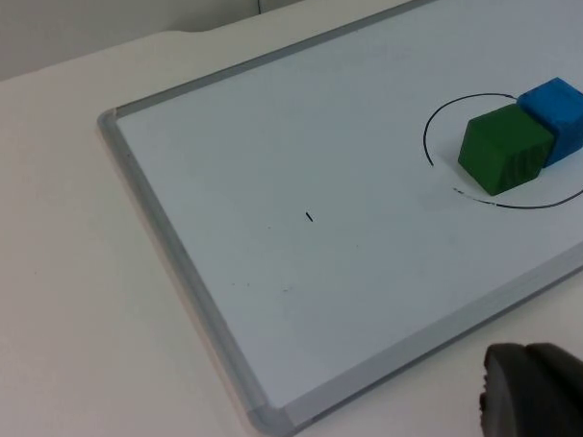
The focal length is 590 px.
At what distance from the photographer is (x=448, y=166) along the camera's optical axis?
0.54m

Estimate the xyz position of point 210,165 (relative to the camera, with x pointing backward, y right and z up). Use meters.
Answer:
(-0.558, -0.077, 0.050)

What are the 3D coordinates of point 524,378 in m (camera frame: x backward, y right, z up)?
(-0.100, 0.039, -0.027)

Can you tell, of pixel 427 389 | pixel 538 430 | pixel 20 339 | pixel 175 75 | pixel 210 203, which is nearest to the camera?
pixel 538 430

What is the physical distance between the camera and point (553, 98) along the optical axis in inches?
20.08

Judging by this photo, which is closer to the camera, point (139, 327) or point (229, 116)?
point (139, 327)

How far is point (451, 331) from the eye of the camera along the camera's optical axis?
429mm

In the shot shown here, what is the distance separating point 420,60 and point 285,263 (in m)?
0.31

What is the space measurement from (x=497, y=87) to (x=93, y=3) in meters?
0.45

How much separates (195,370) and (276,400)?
6.3 centimetres

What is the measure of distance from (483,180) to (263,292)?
0.21 meters

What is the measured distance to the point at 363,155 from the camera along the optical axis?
0.56 m

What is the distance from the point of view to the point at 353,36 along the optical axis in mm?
689

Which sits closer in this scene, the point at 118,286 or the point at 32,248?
the point at 118,286

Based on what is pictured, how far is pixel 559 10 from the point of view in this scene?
2.292ft

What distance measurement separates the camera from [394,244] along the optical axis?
1.585 feet

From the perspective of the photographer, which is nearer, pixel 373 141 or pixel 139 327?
pixel 139 327

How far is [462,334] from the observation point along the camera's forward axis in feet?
1.40

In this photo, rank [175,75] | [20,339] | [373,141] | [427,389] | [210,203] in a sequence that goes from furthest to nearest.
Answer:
1. [175,75]
2. [373,141]
3. [210,203]
4. [20,339]
5. [427,389]

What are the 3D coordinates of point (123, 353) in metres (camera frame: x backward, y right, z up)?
(-0.433, -0.123, -0.099)

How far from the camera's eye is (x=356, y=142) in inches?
22.29

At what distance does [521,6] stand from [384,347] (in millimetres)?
493

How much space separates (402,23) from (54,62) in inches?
16.04
